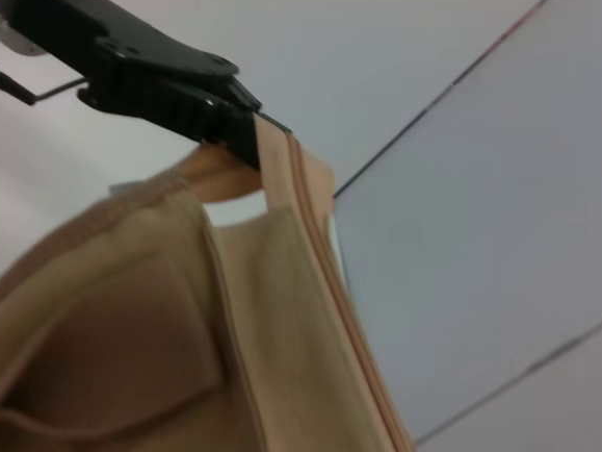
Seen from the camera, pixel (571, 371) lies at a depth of 18.8 inches.
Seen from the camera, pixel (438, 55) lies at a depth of 29.7 inches.
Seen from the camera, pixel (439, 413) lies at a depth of 21.8 inches.
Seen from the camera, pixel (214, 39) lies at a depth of 28.8 inches.
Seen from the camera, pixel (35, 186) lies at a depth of 19.7 inches.
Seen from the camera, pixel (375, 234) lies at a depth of 29.9 inches.
